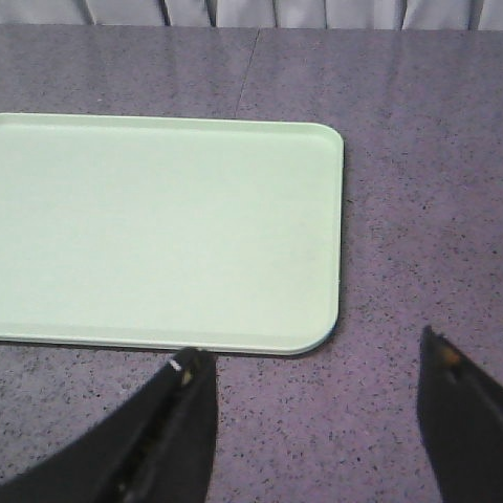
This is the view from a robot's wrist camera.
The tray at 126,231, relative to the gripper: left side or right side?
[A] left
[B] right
A
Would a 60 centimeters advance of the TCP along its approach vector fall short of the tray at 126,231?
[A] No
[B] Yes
A
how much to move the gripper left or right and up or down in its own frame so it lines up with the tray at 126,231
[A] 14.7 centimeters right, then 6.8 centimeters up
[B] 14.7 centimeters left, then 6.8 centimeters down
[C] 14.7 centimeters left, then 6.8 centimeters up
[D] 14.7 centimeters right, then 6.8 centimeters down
B
